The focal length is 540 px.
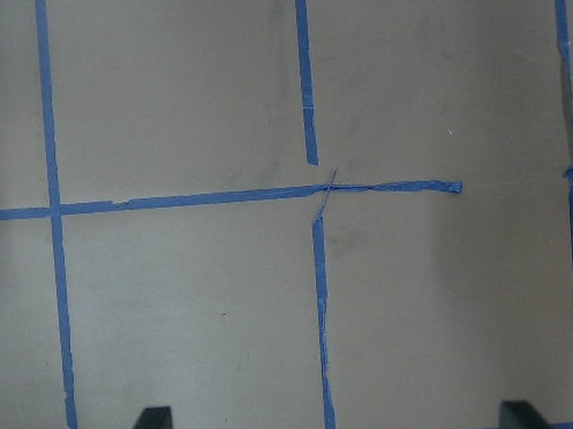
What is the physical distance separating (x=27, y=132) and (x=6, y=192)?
60mm

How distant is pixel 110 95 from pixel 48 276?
0.180 metres

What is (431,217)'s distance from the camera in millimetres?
494

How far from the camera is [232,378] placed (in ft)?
1.642

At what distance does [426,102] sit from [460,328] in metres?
0.212

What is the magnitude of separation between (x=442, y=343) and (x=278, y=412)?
0.545ft

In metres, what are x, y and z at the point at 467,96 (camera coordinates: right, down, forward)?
(0.166, -0.109, 0.492)

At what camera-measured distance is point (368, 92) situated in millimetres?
495

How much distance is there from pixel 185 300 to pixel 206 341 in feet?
0.144

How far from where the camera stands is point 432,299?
494 mm

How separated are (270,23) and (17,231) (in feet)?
1.004

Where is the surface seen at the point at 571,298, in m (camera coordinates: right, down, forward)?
(0.263, 0.077, 0.490)

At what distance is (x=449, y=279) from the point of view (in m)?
0.493

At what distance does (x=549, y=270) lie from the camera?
49.1 cm

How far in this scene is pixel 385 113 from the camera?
494mm

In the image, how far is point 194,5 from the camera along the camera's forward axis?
1.639 ft

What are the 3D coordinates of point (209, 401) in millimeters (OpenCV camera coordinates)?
(-73, 176, 501)

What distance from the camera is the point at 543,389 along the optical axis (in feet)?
1.613
